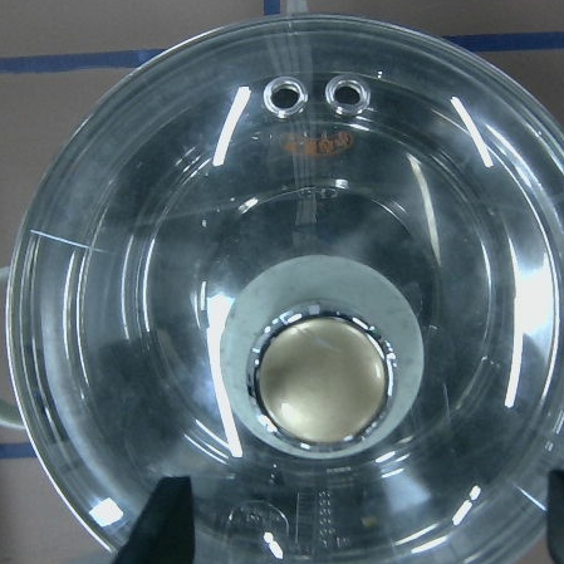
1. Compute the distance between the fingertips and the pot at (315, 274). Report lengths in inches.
2.7 in.
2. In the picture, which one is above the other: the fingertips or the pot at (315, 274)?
The pot at (315, 274).
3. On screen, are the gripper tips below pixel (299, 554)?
No.
